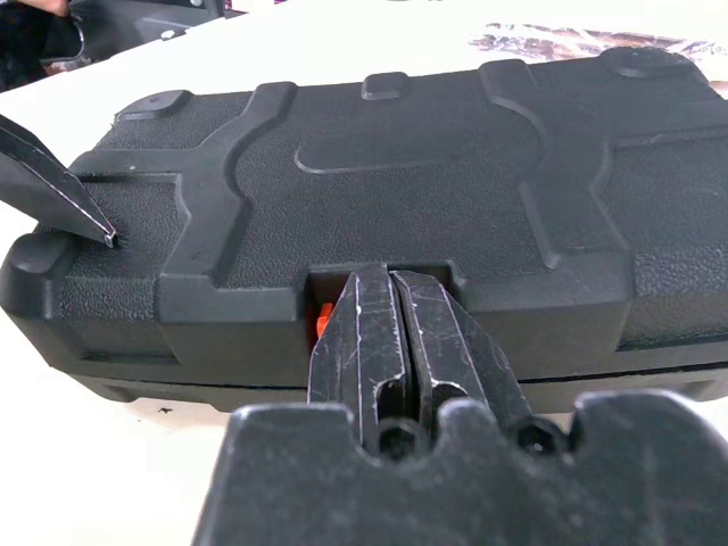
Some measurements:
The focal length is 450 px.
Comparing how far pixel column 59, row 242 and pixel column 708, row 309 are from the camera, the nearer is pixel column 708, row 309.
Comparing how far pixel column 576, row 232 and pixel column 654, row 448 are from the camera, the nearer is pixel column 654, row 448.
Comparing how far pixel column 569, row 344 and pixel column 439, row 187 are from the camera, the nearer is pixel column 569, row 344.
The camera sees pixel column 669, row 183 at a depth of 12.0 cm.
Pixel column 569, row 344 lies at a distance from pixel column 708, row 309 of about 3.1 cm.
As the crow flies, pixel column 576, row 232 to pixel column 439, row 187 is 3.7 cm.
